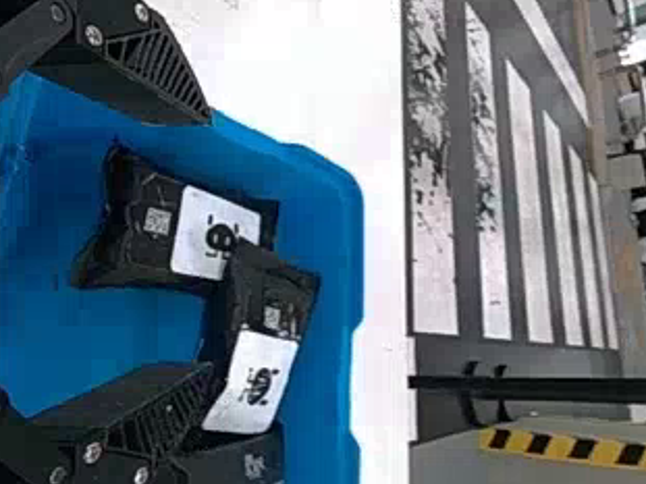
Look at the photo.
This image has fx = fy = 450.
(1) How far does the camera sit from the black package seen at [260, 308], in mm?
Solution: 298 mm
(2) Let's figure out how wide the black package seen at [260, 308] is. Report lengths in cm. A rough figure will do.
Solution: 6 cm
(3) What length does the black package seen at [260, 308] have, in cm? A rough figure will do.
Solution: 12 cm
